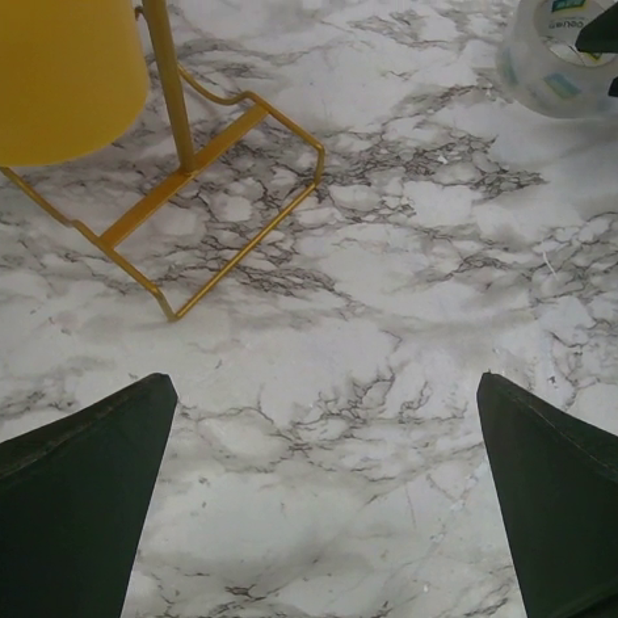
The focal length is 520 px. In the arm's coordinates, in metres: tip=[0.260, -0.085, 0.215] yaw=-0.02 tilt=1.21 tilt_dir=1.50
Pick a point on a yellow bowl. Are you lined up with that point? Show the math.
Yellow bowl: at (30, 71)
Where the gripper would land, going straight down: (292, 448)
Offset right in the image ≈ -0.090 m
Offset up in the image ≈ 0.085 m
Image right, in the arm's axes = (cos(yaw), sin(yaw)) = (cos(-0.02), sin(-0.02)) = (1.000, -0.020)
Image up, in the arm's axes = (-sin(yaw), cos(yaw)) = (0.020, 1.000)
Move = offset right × image right + offset up × image up = -0.090 × (1.000, -0.020) + 0.085 × (0.020, 1.000) = (-0.088, 0.087) m
New position = tip + move = (0.260, -0.085) + (-0.088, 0.087) = (0.172, 0.002) m
Distance to move = √((-0.088)² + 0.087²) = 0.124 m
Lined up (within 0.02 m)? 0.124 ≥ 0.02, so no
